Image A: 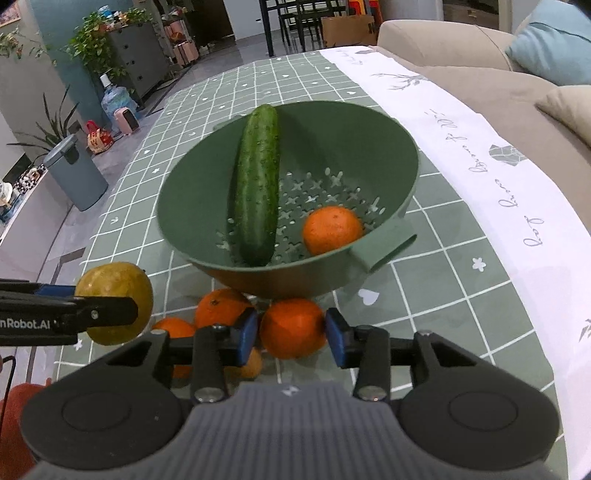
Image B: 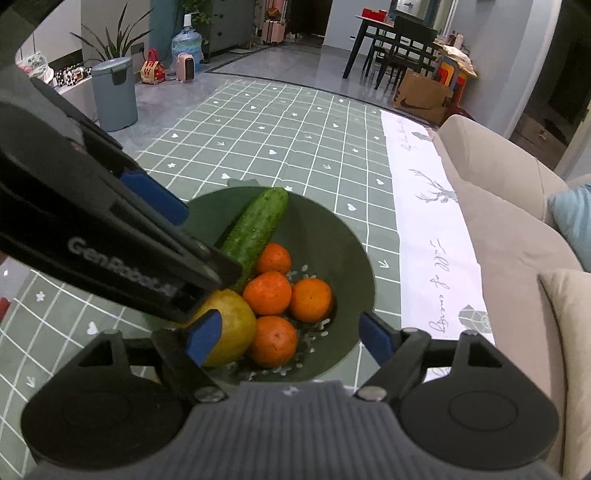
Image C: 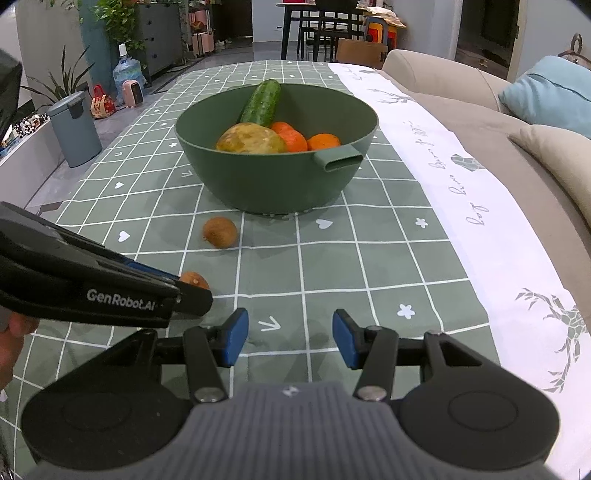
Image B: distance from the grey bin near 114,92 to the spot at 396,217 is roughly 147.3 centimeters
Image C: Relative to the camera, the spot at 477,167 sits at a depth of 33.5 centimeters.
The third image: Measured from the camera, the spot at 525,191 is 30.1 centimeters away.
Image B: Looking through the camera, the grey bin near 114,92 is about 105.0 centimeters away.
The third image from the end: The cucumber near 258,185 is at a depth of 21.5 centimeters.
